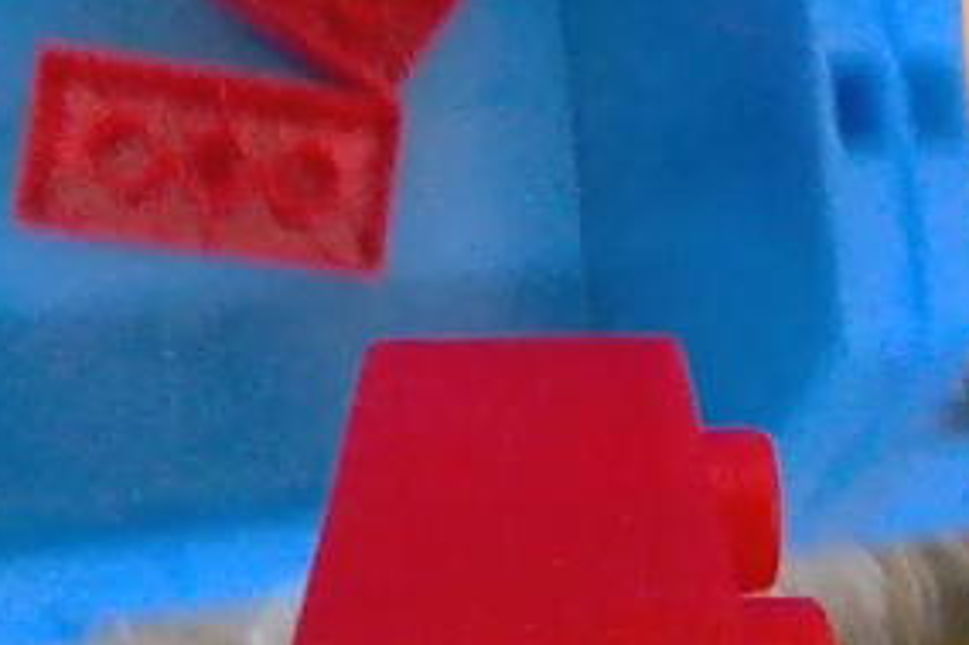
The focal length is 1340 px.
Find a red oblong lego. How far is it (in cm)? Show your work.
Location: (151, 151)
Opposite edges: (29, 135), (390, 188)
Size in pixels = √((390 − 29)² + (188 − 135)²) = 365 px
Actual size ≈ 6.4 cm
Distance from the camera = focal length × actual size ÷ size in pixels = 1340 × 6.4 ÷ 365 = 23.5 cm
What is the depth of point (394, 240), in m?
0.26
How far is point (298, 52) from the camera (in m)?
0.25
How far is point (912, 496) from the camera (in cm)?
22.9
